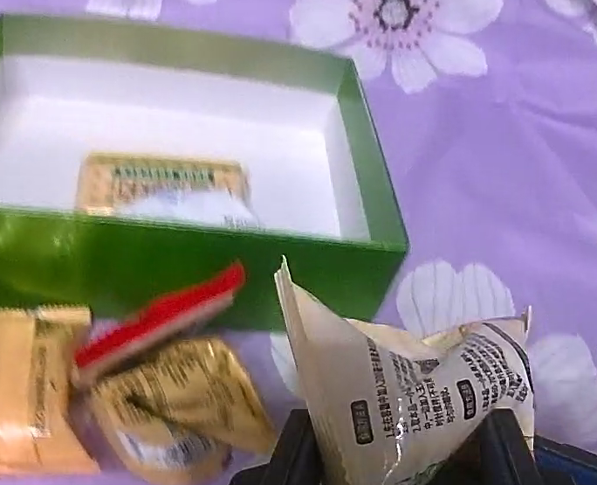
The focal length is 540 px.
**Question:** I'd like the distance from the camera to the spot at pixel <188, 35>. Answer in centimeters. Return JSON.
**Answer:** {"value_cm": 35.2}

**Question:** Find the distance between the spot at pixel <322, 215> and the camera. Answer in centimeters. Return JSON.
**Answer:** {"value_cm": 35.3}

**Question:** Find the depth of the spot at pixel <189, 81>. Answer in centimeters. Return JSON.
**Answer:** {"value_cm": 38.0}

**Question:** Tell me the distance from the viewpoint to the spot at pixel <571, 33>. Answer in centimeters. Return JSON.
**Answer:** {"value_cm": 54.8}

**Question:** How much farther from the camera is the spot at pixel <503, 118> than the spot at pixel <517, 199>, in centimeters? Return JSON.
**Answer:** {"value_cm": 10.3}

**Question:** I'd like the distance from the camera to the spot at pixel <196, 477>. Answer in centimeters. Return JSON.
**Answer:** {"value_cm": 20.5}

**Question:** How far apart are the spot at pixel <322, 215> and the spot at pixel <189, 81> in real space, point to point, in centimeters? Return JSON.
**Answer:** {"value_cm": 14.2}

